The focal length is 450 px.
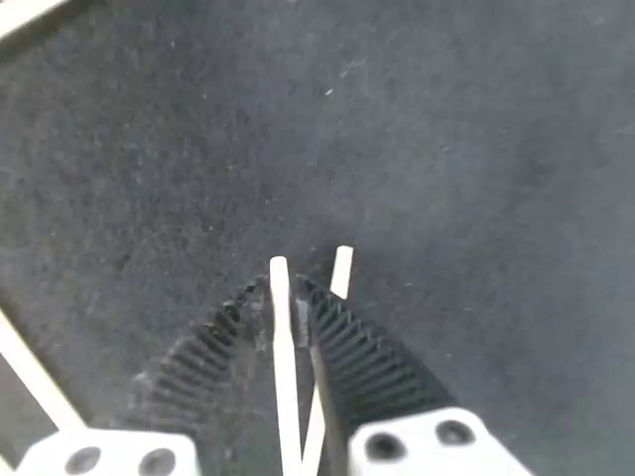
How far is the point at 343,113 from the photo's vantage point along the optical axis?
5.73 inches

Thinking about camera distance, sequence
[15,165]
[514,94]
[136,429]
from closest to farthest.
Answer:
[136,429] < [15,165] < [514,94]

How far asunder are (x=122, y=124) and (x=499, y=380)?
16.5 centimetres

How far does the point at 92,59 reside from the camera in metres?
0.128

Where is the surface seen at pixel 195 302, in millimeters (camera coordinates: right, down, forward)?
(-38, 23, 148)

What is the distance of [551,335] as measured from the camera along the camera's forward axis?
0.591ft

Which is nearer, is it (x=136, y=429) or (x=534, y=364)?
(x=136, y=429)

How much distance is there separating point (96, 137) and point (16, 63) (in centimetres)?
2.8

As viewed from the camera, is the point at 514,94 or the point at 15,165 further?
the point at 514,94

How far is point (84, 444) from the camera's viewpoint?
0.074m

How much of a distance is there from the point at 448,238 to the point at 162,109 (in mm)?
106

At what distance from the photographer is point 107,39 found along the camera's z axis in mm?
128

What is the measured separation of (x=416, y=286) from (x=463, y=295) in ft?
0.065

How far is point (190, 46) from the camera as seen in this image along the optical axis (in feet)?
0.433

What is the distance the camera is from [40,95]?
127 mm

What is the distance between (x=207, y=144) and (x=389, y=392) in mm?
91

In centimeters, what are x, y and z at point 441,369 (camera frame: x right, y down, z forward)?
(5.0, 5.3, 17.3)

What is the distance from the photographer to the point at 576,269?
17.6cm

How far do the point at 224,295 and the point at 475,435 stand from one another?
0.308 feet

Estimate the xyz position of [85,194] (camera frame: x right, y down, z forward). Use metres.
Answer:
(-0.067, -0.011, 0.135)

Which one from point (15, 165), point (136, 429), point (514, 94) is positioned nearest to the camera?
point (136, 429)

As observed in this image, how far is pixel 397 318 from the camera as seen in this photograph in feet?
0.542
